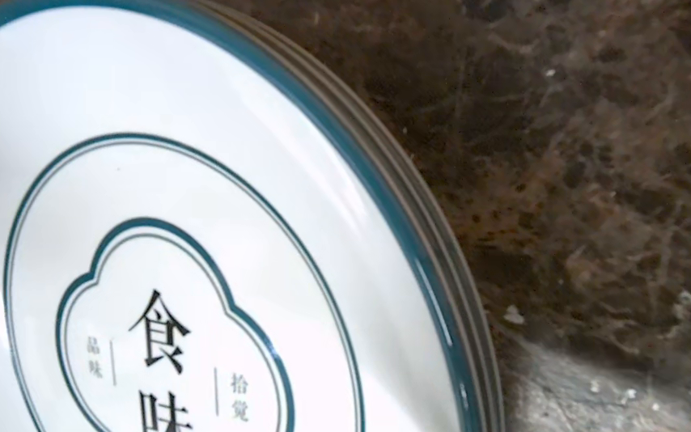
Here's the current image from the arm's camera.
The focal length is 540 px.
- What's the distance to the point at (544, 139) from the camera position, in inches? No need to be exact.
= 5
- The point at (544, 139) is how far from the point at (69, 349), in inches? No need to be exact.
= 6
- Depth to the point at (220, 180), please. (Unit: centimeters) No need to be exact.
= 14
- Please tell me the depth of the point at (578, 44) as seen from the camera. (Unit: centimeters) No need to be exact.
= 12
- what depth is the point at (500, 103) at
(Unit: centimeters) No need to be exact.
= 13
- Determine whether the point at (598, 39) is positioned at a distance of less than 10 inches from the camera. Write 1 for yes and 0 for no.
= 1
